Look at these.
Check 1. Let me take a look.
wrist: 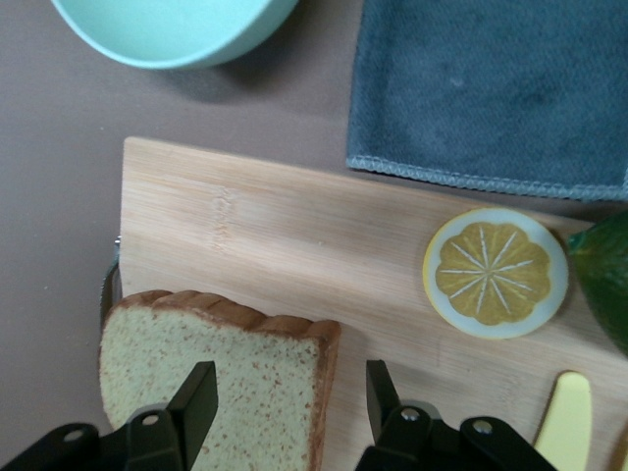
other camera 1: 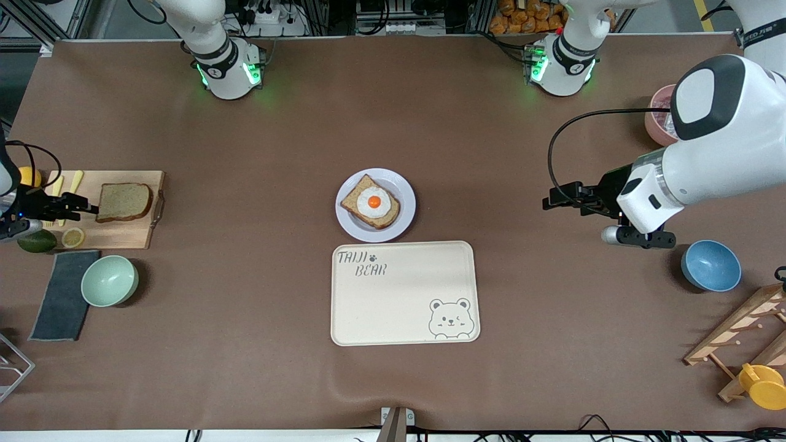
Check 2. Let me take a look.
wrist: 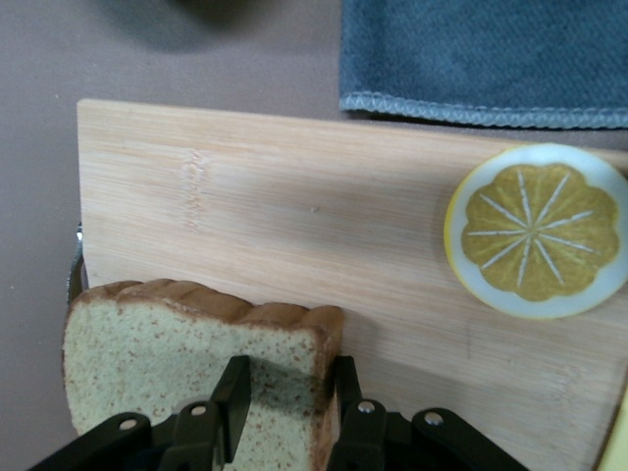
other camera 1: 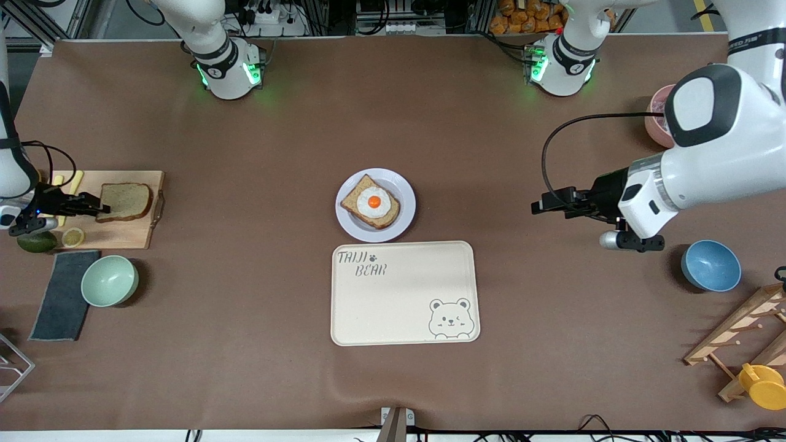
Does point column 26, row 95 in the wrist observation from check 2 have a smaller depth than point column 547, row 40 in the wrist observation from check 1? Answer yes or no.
no
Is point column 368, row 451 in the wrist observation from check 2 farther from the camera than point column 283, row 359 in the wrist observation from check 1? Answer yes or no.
no
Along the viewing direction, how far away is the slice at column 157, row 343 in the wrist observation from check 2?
approx. 17.1cm
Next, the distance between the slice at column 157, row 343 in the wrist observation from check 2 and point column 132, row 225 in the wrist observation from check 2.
approx. 5.9cm
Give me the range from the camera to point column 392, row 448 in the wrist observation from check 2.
approx. 10.4cm
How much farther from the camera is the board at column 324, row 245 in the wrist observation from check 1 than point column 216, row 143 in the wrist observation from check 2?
2.9cm
